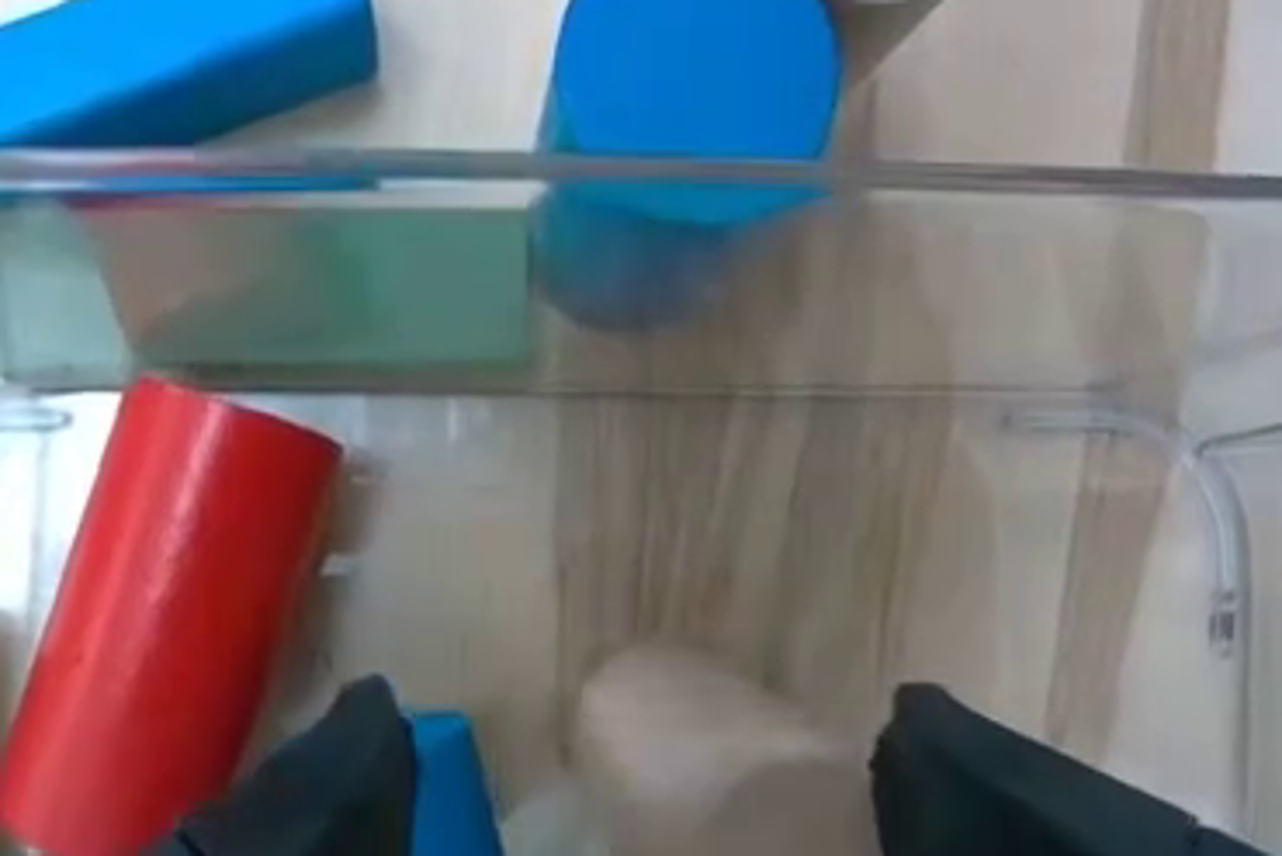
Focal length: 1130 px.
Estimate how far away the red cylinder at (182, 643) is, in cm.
13.7
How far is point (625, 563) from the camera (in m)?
0.175
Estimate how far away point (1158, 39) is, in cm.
18.3
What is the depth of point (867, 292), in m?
0.178
